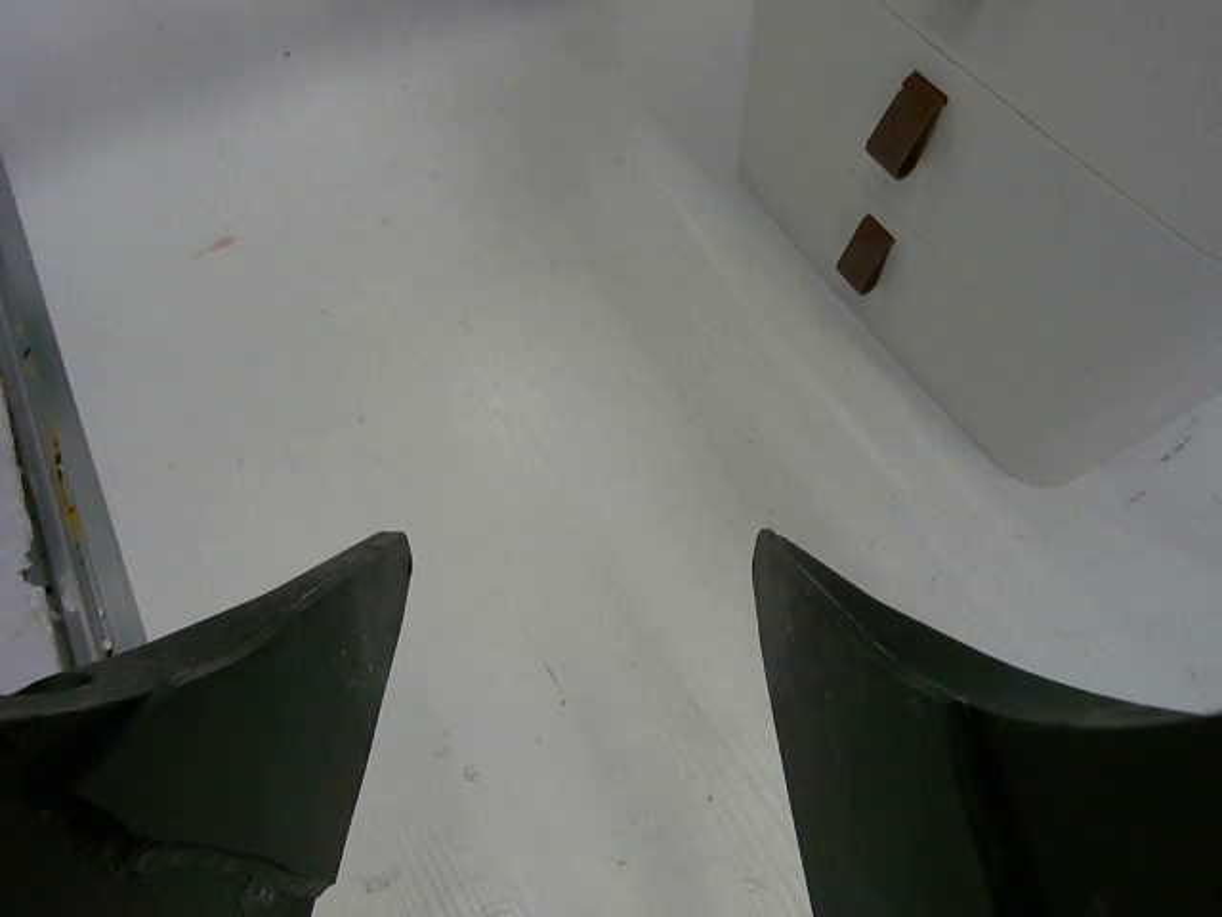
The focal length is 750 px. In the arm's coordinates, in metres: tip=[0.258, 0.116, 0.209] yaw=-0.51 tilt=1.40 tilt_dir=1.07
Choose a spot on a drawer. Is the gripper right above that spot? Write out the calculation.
Drawer: at (1062, 333)
Going straight down, the gripper lands at: (613, 730)
Error right in the image ≈ 0.176 m
Error up in the image ≈ 0.130 m
Image right, in the arm's axes = (cos(yaw), sin(yaw)) = (cos(-0.51), sin(-0.51)) = (0.873, -0.488)
Image up, in the arm's axes = (-sin(yaw), cos(yaw)) = (0.488, 0.873)
Move = error right × image right + error up × image up = 0.176 × (0.873, -0.488) + 0.130 × (0.488, 0.873) = (0.217, 0.028) m
New position = tip + move = (0.258, 0.116) + (0.217, 0.028) = (0.475, 0.144) m
Length of the move = √(0.217² + 0.028²) = 0.219 m
Lined up (within 0.02 m)? 0.219 ≥ 0.02, so no
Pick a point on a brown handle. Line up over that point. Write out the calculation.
Brown handle: at (898, 142)
Going straight down, the gripper lands at: (613, 730)
Error right in the image ≈ 0.118 m
Error up in the image ≈ 0.206 m
Image right, in the arm's axes = (cos(yaw), sin(yaw)) = (cos(-0.51), sin(-0.51)) = (0.873, -0.488)
Image up, in the arm's axes = (-sin(yaw), cos(yaw)) = (0.488, 0.873)
Move = error right × image right + error up × image up = 0.118 × (0.873, -0.488) + 0.206 × (0.488, 0.873) = (0.204, 0.122) m
New position = tip + move = (0.258, 0.116) + (0.204, 0.122) = (0.462, 0.238) m
Length of the move = √(0.204² + 0.122²) = 0.238 m
Lined up before the move (within 0.02 m)? 0.238 ≥ 0.02, so no
